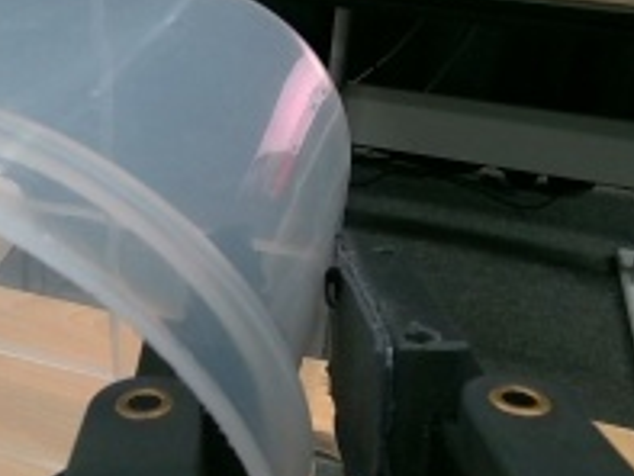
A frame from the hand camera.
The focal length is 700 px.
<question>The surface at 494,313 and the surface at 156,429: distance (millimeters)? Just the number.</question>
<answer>1605</answer>
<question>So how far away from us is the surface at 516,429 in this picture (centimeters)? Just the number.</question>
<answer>6.7</answer>
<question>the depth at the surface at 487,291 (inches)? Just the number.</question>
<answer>65.9</answer>
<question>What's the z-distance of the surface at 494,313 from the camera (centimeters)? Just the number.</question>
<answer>161.0</answer>
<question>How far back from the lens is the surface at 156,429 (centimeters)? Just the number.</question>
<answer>6.4</answer>
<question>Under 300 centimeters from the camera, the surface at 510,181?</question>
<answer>yes</answer>
